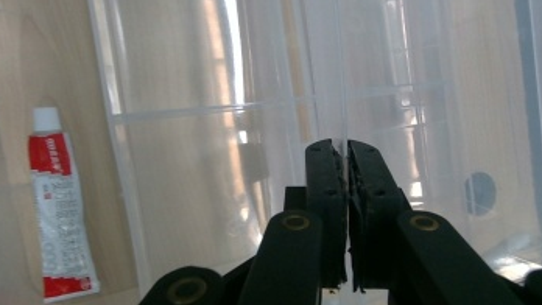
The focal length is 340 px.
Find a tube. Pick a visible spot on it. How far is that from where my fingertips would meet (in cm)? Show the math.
Where the fingertips would meet: pixel (336, 165), depth: about 11.2 cm
Tube: pixel (56, 209), depth: about 22.9 cm
Forward = object depth - fingertip depth = 22.9 - 11.2 = 11.7 cm
Right of the fingertips: about -18.1 cm
Down from the fingertips: about 3.7 cm
Total distance = sqrt(forward^2 + right^2 + down^2) = sqrt(11.7^2 + (-18.1)^2 + 3.7^2) = 21.9 cm
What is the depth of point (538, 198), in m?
0.395
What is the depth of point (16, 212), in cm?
23.2
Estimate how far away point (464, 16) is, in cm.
36.4
